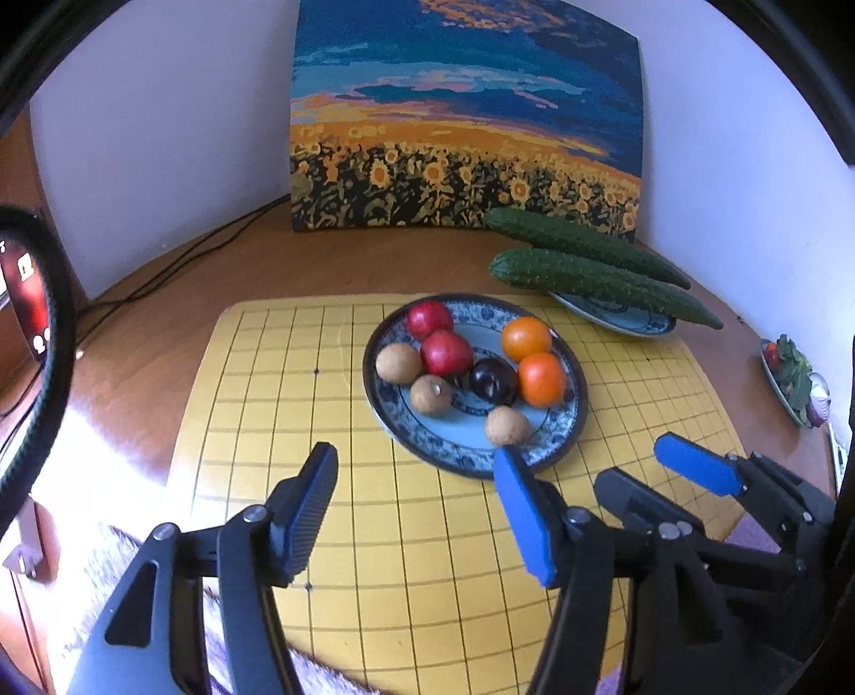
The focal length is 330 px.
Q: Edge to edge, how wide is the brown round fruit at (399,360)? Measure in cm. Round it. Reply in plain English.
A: In reality, the brown round fruit at (399,360) is 3 cm wide.
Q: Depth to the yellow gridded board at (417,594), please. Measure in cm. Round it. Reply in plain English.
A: From the lens, the yellow gridded board at (417,594) is about 13 cm away.
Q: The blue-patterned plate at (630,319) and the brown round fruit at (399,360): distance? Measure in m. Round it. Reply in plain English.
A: Between the blue-patterned plate at (630,319) and the brown round fruit at (399,360), the distance is 0.24 m.
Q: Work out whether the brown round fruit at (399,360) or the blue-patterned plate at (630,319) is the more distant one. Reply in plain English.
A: Of the pair the brown round fruit at (399,360) and the blue-patterned plate at (630,319), the one farther out is the blue-patterned plate.
